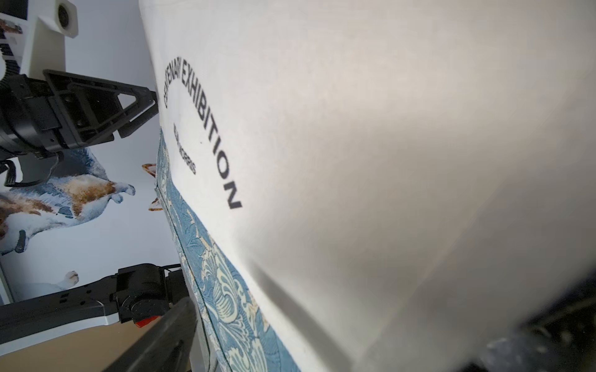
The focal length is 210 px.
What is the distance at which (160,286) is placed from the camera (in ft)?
1.316

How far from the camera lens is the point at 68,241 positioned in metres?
0.567

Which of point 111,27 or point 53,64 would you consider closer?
point 53,64

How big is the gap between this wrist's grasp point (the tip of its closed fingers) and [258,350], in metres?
0.060

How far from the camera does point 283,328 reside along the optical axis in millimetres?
101

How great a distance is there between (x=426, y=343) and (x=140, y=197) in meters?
0.740

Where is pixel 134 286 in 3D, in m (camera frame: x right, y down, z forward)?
(-0.282, 0.166, 0.379)

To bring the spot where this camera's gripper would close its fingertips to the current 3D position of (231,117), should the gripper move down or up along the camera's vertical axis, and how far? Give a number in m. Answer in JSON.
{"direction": "up", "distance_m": 0.080}

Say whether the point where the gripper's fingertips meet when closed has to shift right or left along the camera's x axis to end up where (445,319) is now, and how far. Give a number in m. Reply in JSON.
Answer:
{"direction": "right", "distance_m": 0.044}

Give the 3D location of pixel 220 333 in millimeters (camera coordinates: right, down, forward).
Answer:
(-59, 116, 179)

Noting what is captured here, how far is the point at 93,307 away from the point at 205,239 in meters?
0.328

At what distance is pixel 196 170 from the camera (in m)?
0.142

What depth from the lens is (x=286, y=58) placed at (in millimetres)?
63

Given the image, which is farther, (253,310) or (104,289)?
(104,289)

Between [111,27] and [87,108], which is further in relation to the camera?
[111,27]

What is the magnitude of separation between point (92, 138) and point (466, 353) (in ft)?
1.003

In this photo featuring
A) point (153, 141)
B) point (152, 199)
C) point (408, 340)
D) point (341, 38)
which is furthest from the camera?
point (152, 199)

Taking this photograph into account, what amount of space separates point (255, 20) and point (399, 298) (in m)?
0.102

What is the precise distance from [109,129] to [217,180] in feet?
0.632

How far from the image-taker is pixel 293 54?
61 mm

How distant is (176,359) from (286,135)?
8.5 cm

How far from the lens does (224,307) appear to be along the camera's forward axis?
16.6 cm

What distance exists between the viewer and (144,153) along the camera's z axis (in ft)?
1.912

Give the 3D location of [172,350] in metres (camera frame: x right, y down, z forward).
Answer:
(-0.042, 0.054, 0.074)

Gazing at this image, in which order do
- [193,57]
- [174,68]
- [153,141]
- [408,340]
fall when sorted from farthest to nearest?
1. [153,141]
2. [174,68]
3. [193,57]
4. [408,340]

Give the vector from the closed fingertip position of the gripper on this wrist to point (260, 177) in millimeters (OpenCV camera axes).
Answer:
(-17, -55, -7)

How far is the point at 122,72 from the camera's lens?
1.630ft
